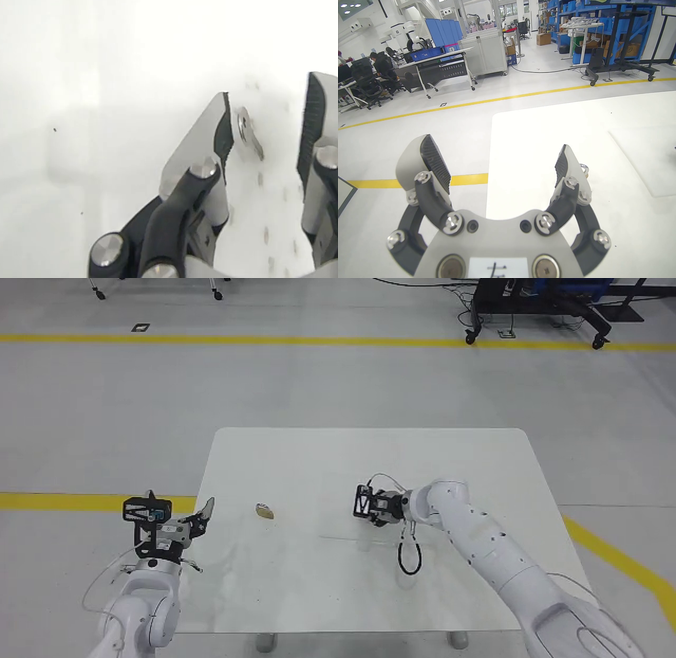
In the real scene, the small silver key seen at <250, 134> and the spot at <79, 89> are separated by 8.8 cm, point to point.
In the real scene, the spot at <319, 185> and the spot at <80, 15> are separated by 13.7 cm, point to point.
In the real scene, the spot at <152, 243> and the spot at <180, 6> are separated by 11.7 cm, point to point.
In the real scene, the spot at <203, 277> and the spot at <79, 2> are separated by 13.8 cm, point to point.
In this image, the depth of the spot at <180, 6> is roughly 14.3 cm.
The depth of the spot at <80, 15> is 14.9 cm.
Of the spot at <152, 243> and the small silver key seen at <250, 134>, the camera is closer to the spot at <152, 243>.
